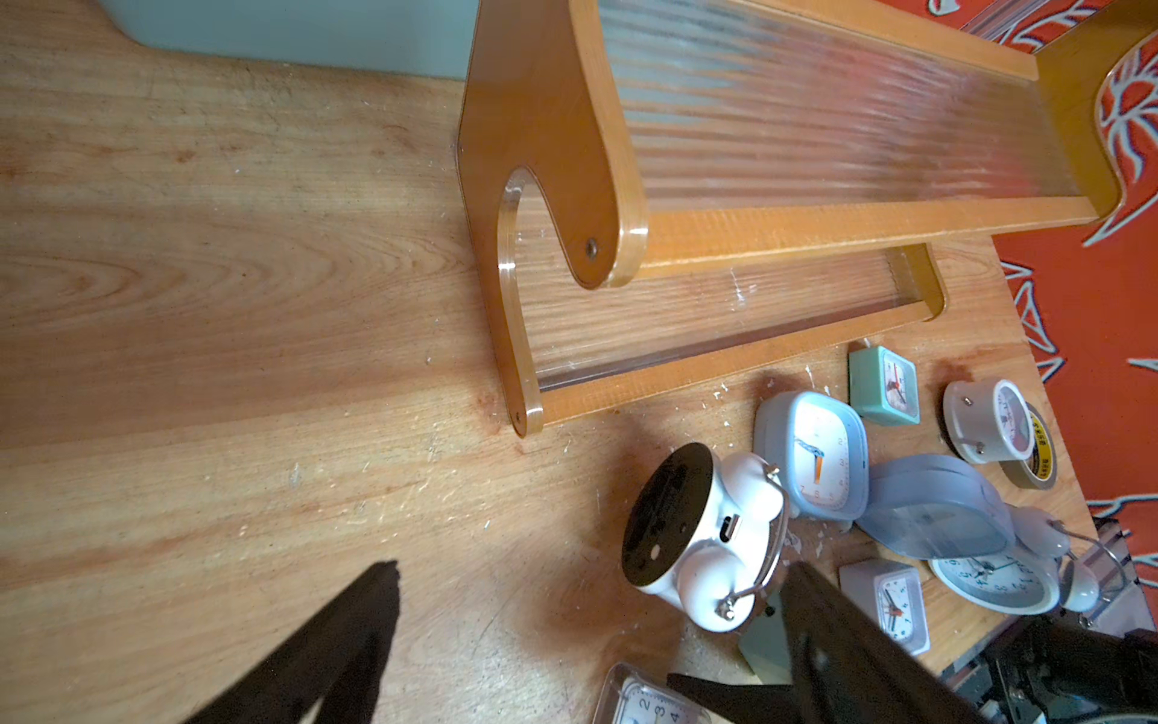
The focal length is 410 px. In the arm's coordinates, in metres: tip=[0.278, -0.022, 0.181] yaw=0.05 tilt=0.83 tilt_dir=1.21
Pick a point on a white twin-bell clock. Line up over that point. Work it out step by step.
White twin-bell clock: at (701, 539)
Going straight down, the gripper lands at: (473, 516)
Offset right in the picture ≈ 0.100 m
Offset up in the picture ≈ -0.008 m
Picture right, in the arm's axes = (cos(yaw), sin(yaw)) = (cos(0.05), sin(0.05)) = (0.999, 0.050)
Picture up, in the arm's axes = (-sin(yaw), cos(yaw)) = (-0.050, 0.999)
Move = offset right * picture right + offset up * picture up = 0.100 * (0.999, 0.050) + (-0.008) * (-0.050, 0.999) = (0.100, -0.003) m
Goal = tip + move = (0.278, -0.022) + (0.100, -0.003) = (0.378, -0.025) m
Distance to move = sqrt(0.100^2 + (-0.003)^2) = 0.100 m
Lined up before the move (within 0.02 m)? 0.100 >= 0.02, so no
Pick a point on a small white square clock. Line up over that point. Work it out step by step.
Small white square clock: at (889, 602)
Going straight down, the gripper lands at: (473, 516)
Offset right in the picture ≈ 0.331 m
Offset up in the picture ≈ -0.075 m
Picture right, in the arm's axes = (cos(yaw), sin(yaw)) = (cos(0.05), sin(0.05)) = (0.999, 0.050)
Picture up, in the arm's axes = (-sin(yaw), cos(yaw)) = (-0.050, 0.999)
Move = offset right * picture right + offset up * picture up = 0.331 * (0.999, 0.050) + (-0.075) * (-0.050, 0.999) = (0.334, -0.058) m
Goal = tip + move = (0.278, -0.022) + (0.334, -0.058) = (0.612, -0.080) m
Distance to move = sqrt(0.334^2 + (-0.058)^2) = 0.339 m
Lined up before the move (within 0.02 m)? 0.339 >= 0.02, so no
